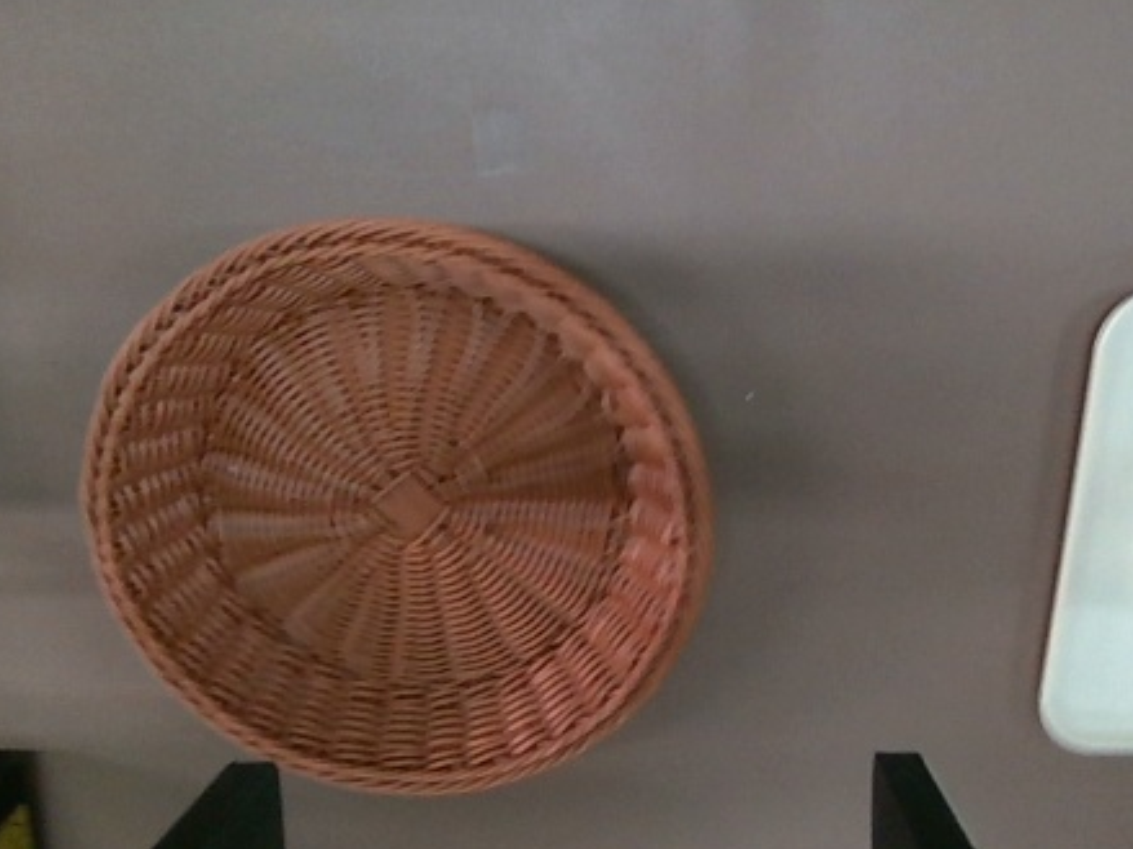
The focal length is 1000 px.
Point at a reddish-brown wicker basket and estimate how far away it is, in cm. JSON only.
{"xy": [393, 486], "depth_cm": 51.7}
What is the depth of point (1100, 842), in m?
0.60
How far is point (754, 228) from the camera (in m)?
0.50
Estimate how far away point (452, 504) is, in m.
0.52
